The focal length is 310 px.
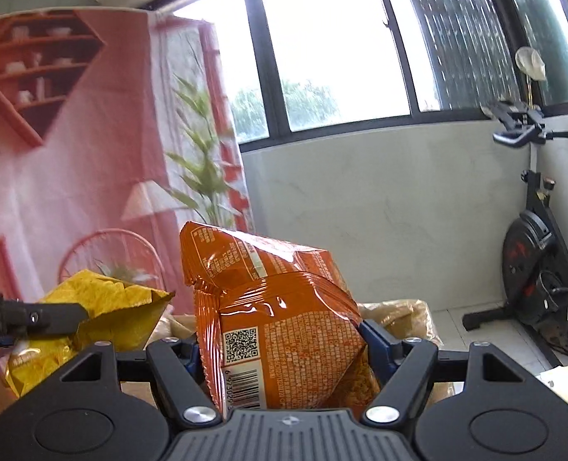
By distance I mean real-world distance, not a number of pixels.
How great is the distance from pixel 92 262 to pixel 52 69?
27.53 inches

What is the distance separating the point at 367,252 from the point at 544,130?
3.428 feet

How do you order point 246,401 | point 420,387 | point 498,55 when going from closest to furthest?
point 420,387 → point 246,401 → point 498,55

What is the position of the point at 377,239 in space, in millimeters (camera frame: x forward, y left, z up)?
(1506, -467, -43)

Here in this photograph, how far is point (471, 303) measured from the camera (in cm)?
144.1

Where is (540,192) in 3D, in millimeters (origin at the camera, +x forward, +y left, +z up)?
(882, -976, 163)

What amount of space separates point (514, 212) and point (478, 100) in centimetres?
63.8

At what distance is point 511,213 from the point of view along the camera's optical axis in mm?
1281

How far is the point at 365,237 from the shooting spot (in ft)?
4.987

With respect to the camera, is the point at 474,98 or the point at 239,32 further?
the point at 239,32

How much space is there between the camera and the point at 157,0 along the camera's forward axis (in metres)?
1.574

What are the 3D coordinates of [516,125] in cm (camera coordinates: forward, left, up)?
(88.6, -87.7, 41.6)

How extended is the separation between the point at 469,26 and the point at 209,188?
1708 millimetres

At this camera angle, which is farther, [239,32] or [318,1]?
[239,32]

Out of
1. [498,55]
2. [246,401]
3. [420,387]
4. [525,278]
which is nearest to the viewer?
[420,387]

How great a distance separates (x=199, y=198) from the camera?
1.223m

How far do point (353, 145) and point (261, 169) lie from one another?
48.2 centimetres

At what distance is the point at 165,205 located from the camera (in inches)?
43.49

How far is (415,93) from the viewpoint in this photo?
1.433m

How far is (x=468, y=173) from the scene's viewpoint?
4.337 ft

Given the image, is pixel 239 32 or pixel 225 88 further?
pixel 239 32

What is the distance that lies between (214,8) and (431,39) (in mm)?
1324

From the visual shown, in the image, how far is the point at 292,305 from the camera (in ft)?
0.392
